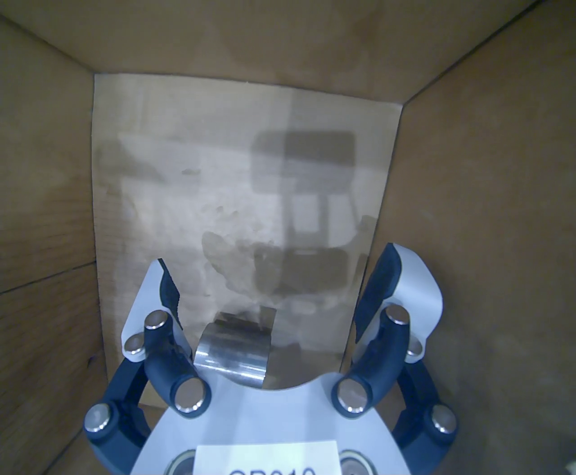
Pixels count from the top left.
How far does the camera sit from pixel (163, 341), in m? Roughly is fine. about 0.07 m
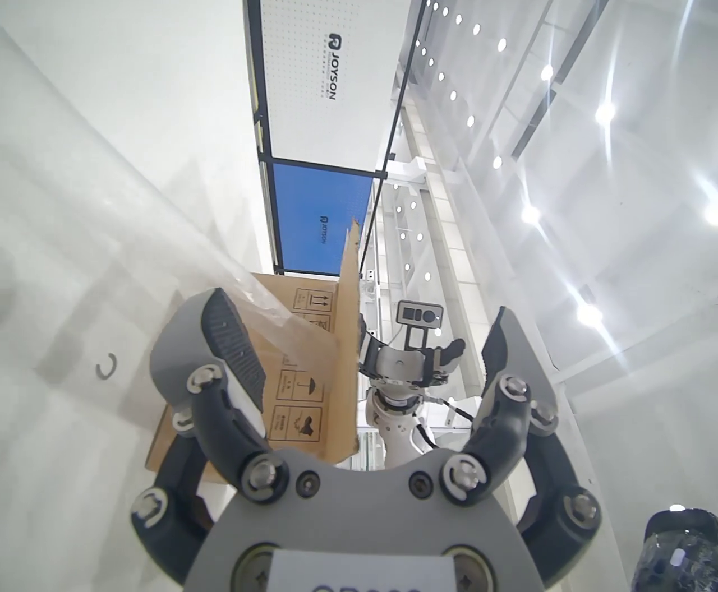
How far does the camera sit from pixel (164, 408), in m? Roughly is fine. about 0.25 m
